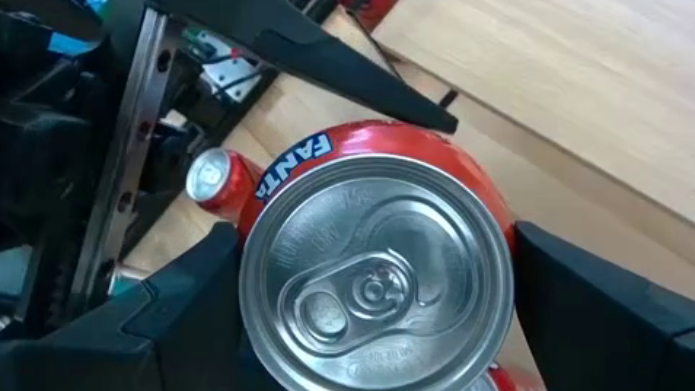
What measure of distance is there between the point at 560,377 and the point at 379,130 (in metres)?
0.057

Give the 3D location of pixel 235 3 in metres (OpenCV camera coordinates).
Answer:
(-0.026, -0.044, 0.107)

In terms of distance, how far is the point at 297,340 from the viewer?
0.313 feet

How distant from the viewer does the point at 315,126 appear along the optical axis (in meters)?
0.580

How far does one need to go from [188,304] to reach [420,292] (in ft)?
0.147

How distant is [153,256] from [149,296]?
621mm

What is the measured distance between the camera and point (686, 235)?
35.0 cm

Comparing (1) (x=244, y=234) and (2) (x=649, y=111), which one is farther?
(2) (x=649, y=111)

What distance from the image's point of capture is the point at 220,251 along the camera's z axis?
0.291 feet

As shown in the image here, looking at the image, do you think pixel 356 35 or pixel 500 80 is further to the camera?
pixel 356 35

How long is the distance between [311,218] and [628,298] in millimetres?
54

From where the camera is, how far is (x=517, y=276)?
0.328 feet

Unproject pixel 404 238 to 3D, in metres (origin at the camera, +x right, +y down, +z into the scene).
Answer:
(0.011, 0.008, 0.093)

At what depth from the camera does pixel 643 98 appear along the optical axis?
257 millimetres

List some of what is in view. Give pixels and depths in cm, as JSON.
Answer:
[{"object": "shelf", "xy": [640, 69], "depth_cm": 26.3}]

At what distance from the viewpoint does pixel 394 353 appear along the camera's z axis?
9.5 cm

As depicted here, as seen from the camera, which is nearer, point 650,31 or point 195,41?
point 650,31

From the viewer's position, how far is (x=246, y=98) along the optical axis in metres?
0.646
